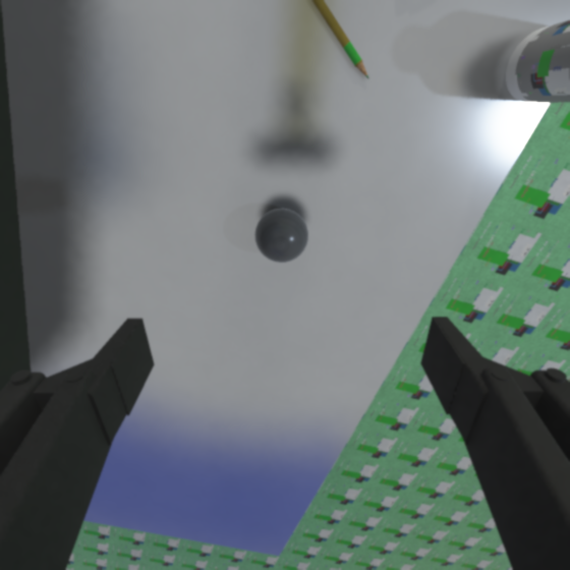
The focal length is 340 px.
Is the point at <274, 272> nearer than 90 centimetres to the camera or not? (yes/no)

Yes.

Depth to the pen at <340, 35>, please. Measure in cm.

29.1 centimetres.

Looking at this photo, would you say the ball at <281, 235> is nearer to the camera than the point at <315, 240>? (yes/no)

Yes.

